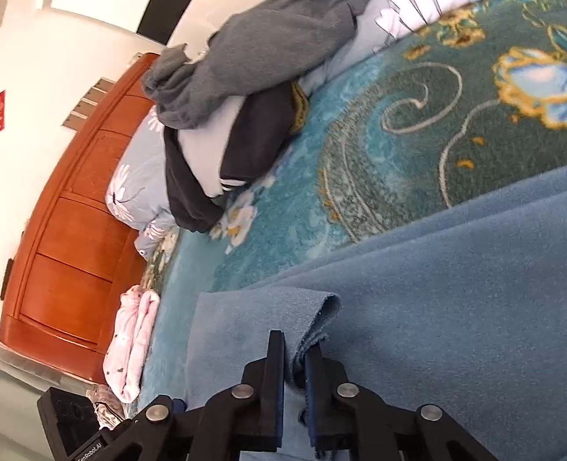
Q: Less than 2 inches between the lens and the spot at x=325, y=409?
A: No.
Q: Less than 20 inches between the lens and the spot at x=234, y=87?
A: Yes.
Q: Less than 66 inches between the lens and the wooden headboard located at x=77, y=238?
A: Yes.
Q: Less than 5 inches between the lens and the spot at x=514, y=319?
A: Yes.
